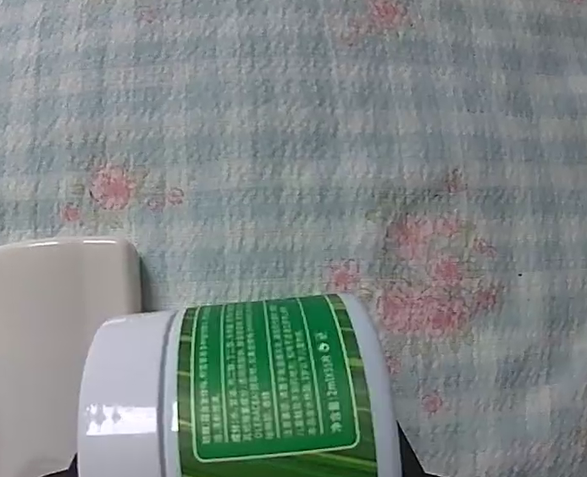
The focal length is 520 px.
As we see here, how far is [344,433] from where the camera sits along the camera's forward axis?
0.270 ft

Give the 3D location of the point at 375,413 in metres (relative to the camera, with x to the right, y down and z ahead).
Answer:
(0.014, 0.029, 0.085)

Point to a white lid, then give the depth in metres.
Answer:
(132,468), 0.078 metres

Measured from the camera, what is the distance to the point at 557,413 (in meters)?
0.145

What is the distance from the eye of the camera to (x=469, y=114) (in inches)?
6.49

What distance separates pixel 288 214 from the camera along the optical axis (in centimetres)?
15.5

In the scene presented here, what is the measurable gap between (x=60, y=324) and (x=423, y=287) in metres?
0.106

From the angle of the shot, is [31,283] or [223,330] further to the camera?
[31,283]

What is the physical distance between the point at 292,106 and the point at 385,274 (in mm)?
60

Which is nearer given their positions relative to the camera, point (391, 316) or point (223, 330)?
point (223, 330)

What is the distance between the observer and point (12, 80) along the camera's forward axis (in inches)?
6.31

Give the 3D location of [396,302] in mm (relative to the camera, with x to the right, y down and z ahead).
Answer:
(31, 19, 151)

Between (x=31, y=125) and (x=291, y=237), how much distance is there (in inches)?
3.74

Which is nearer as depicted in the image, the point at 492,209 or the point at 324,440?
the point at 324,440

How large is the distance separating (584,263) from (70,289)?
0.161m

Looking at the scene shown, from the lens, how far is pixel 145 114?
16.0 cm

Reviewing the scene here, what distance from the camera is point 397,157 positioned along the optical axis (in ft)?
0.527

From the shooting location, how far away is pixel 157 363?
0.090 meters
